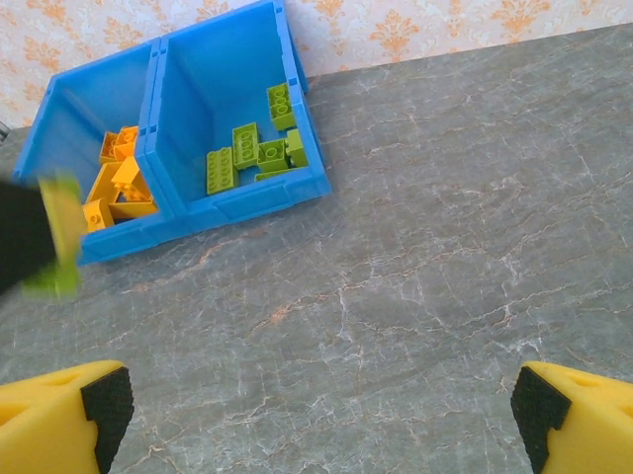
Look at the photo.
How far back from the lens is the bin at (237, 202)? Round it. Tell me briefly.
In this image, the depth of the bin at (237, 202) is roughly 15 inches.
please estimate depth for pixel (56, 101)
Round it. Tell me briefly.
Pixel (56, 101) has a depth from the camera of 18 inches.
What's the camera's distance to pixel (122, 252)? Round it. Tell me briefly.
Looking through the camera, pixel (122, 252) is about 16 inches away.
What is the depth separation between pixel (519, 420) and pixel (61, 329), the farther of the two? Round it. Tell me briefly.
The depth gap between pixel (519, 420) and the farther pixel (61, 329) is 13 inches.
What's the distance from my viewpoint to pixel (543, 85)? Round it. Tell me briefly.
Pixel (543, 85) sits 17 inches from the camera.
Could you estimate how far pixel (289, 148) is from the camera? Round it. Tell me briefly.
Pixel (289, 148) sits 17 inches from the camera.
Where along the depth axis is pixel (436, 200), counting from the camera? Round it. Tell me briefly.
The distance between the lens and pixel (436, 200) is 15 inches.
